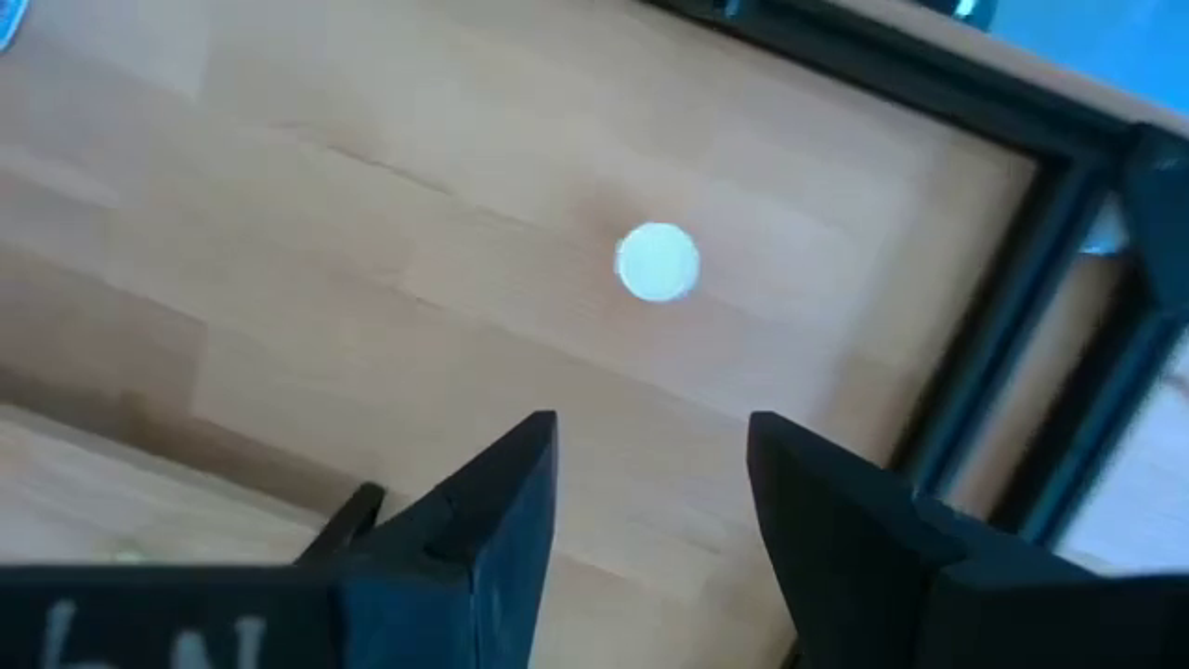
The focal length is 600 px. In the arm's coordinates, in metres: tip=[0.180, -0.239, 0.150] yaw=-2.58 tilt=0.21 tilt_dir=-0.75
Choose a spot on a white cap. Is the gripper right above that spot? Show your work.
White cap: at (658, 259)
Spot straight below the gripper: (634, 316)
Offset right in the image: about 0.007 m
Offset up in the image: about 0.028 m
Image right, in the arm's axes = (cos(yaw), sin(yaw)) = (cos(-2.58), sin(-2.58)) = (-0.846, -0.533)
Image up, in the arm's axes = (-sin(yaw), cos(yaw)) = (0.533, -0.846)
Move = offset right * image right + offset up * image up = 0.007 * (-0.846, -0.533) + 0.028 * (0.533, -0.846) = (0.009, -0.027) m
Goal = tip + move = (0.180, -0.239) + (0.009, -0.027) = (0.189, -0.266) m
Distance to move = sqrt(0.009^2 + (-0.027)^2) = 0.028 m
Lined up (within 0.02 m)? 0.028 >= 0.02, so no
